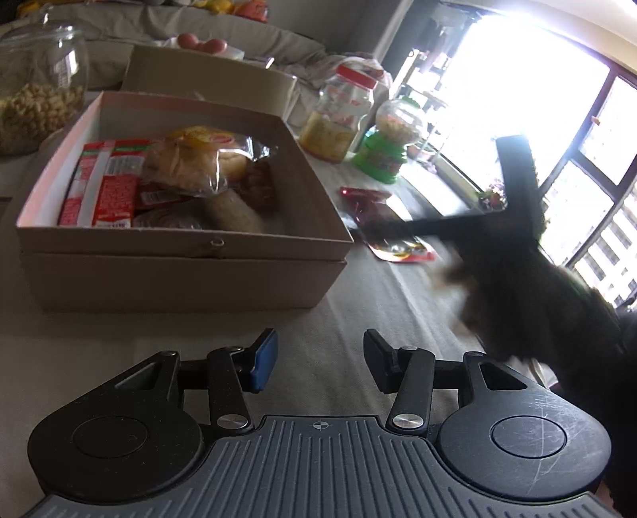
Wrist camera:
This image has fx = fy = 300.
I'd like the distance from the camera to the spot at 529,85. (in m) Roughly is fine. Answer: About 1.97 metres
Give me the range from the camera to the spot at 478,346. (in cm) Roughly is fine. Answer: About 27 centimetres
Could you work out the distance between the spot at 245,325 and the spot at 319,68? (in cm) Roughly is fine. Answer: About 171 centimetres
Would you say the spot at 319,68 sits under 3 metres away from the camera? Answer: Yep
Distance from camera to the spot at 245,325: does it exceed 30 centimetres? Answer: Nope
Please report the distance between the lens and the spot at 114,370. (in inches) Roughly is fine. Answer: About 5 inches
